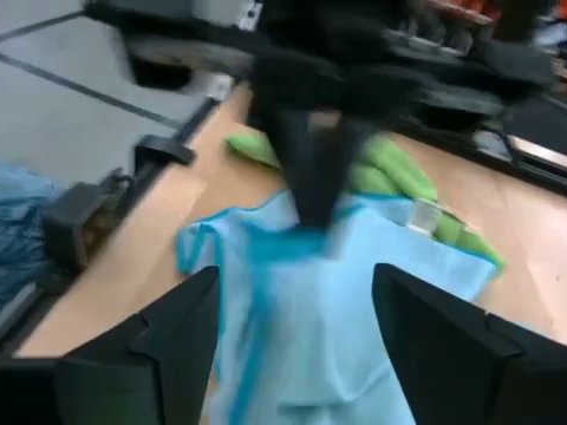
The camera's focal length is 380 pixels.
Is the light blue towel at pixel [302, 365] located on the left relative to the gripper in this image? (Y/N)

N

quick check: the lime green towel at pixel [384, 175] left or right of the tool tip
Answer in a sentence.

For alignment with the lime green towel at pixel [384, 175], the direction of travel is right.

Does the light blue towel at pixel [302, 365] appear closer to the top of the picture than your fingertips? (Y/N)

N.

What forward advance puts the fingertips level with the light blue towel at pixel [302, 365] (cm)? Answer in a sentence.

Measured along the approach axis, the fingertips are short of the light blue towel at pixel [302, 365] by 9.8 cm.

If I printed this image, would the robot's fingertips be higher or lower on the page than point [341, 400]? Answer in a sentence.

In the image, the robot's fingertips appear higher than point [341, 400].

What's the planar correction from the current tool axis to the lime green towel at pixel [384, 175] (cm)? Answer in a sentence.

It's 13.4 cm to the right and 5.8 cm down in the gripper's frame.

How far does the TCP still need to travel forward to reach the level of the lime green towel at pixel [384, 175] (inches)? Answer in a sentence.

In the pointing direction, the distance still to close between the jaws and the lime green towel at pixel [384, 175] is 13.3 in.

